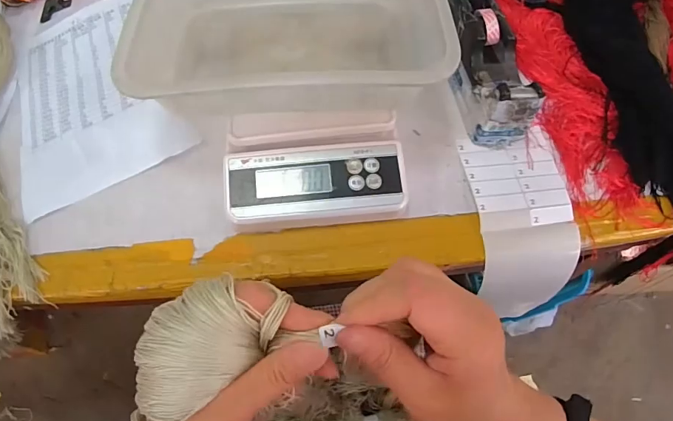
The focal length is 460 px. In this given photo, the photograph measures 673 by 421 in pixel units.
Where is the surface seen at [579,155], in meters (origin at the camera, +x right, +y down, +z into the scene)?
(0.252, -0.057, 0.422)

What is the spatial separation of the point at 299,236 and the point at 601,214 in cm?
29.4

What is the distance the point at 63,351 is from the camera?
0.905m

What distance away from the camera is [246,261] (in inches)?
14.75

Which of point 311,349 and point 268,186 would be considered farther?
point 268,186

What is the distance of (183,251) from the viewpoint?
376 mm

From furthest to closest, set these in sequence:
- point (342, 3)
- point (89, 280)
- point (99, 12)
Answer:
point (99, 12) → point (342, 3) → point (89, 280)

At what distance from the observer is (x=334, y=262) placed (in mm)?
373

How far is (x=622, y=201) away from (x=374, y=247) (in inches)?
10.47

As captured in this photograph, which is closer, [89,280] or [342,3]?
[89,280]

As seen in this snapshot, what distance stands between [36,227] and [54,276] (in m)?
0.060

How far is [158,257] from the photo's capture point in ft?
1.222

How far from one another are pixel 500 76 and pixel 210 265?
1.049 feet

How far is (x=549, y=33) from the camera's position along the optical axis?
473 mm

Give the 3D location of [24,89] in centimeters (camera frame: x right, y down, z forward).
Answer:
(-37.9, -15.3, 44.9)

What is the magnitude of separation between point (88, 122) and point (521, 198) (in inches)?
17.47

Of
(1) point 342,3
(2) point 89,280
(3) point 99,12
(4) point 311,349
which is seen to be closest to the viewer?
(4) point 311,349

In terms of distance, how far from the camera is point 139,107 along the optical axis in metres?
0.441

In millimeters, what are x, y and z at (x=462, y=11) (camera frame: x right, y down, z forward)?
(124, -191, 399)

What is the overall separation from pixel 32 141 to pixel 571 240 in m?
0.571

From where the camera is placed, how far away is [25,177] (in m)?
0.401

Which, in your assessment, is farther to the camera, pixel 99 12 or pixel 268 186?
pixel 99 12

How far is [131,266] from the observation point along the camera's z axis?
368mm
